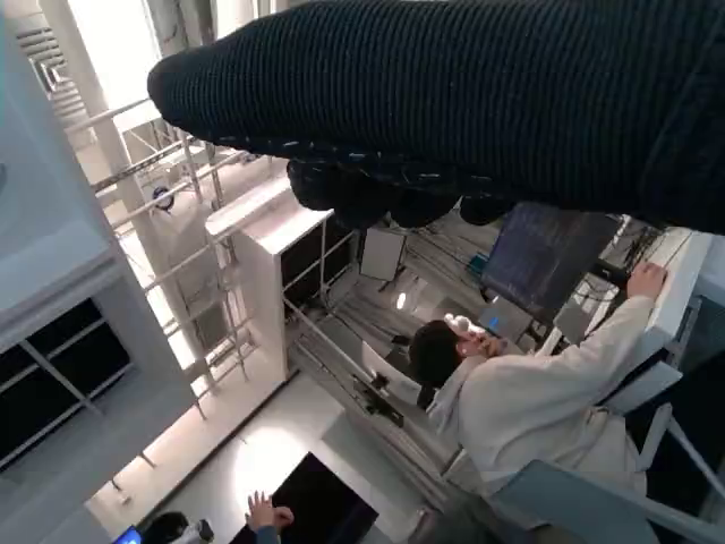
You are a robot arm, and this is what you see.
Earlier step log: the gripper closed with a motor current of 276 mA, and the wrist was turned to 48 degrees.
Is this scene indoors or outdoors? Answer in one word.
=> Indoors
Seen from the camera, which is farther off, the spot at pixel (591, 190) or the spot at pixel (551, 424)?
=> The spot at pixel (551, 424), by depth.
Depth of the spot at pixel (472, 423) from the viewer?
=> Its depth is about 111.2 cm.
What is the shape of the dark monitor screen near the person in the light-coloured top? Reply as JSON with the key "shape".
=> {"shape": "rectangular"}
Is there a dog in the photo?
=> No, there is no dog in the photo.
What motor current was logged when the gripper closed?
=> The logged motor current was 276 mA.
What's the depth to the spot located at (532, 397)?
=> Roughly 104.0 cm.
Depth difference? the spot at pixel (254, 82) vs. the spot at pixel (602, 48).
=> Looks like 2.1 cm.
